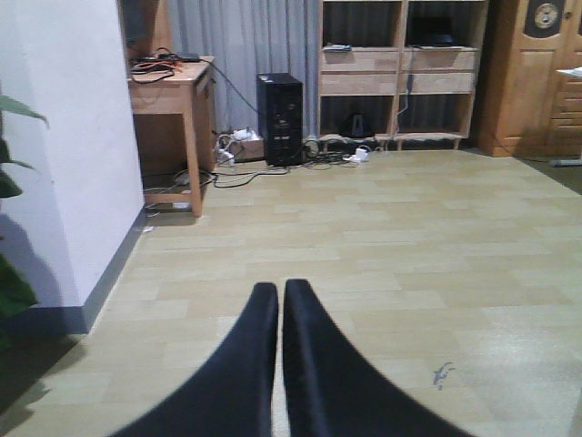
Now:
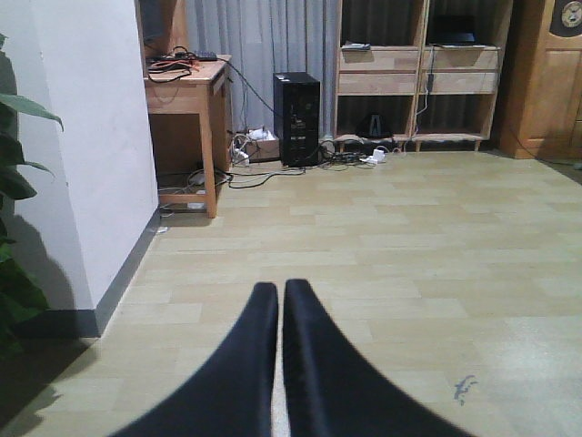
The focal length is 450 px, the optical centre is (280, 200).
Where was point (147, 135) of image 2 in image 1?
[132, 135]
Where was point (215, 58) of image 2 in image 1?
[198, 59]
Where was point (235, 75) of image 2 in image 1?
[219, 75]
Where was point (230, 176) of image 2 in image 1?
[215, 176]
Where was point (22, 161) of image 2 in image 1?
[7, 159]
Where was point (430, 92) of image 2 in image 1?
[410, 92]
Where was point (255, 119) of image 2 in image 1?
[239, 120]
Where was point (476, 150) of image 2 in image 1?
[456, 149]
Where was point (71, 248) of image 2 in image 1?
[58, 245]
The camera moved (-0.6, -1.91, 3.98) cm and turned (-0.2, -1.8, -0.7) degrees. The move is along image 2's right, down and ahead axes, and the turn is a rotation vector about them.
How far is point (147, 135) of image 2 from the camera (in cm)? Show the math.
Match in image 1: (132, 135)
Lens distortion: small
Corrected for the turn = (132, 135) rotated by (0.2, 1.8, 0.7) degrees = (148, 132)
Parallax in y = 132 - 135 = -3 px, too small to triangulate
Depth by eye ~ 210.9 cm
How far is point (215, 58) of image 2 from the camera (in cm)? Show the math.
Match in image 1: (198, 59)
Lens distortion: small
Corrected for the turn = (198, 59) rotated by (0.2, 1.8, 0.7) degrees = (214, 57)
Parallax in x = 214 - 215 = -1 px, too small to triangulate
Depth by eye ~ 281.7 cm
